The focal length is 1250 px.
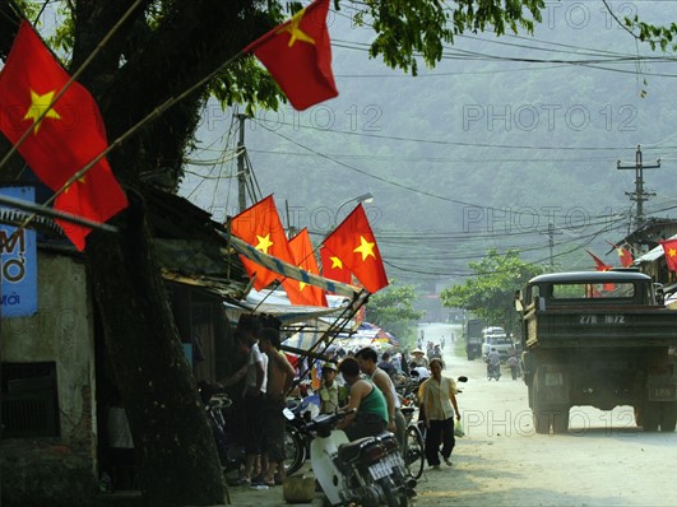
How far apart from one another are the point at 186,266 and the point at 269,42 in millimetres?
5961

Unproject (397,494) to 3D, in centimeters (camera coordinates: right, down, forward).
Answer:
(53, 219, 1134)

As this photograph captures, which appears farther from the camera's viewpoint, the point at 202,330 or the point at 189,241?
the point at 202,330

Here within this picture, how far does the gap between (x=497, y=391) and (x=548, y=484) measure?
30549 mm

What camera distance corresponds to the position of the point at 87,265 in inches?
501

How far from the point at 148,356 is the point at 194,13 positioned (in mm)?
3084

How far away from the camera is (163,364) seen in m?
11.3

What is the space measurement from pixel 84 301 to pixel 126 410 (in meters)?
1.70

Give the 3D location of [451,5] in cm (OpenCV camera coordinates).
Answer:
(114, -249, 1260)

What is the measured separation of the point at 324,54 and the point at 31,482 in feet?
20.4

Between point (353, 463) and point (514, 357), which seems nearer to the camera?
point (353, 463)

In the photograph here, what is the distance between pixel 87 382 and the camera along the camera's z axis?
12629 mm

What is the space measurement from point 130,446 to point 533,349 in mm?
11597

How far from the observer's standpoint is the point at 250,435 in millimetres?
14066

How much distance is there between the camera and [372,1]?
40.5 ft

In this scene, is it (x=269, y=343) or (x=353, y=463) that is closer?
(x=353, y=463)

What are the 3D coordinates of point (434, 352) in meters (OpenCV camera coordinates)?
(5.84, 6.03, 76.47)

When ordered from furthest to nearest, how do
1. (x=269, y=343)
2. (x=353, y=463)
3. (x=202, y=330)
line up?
(x=202, y=330)
(x=269, y=343)
(x=353, y=463)

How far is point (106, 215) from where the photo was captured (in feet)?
29.2

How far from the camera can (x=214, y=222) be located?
47.3 ft

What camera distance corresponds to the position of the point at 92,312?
12.9m

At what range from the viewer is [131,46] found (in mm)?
14153

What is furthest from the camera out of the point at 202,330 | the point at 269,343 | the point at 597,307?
the point at 597,307
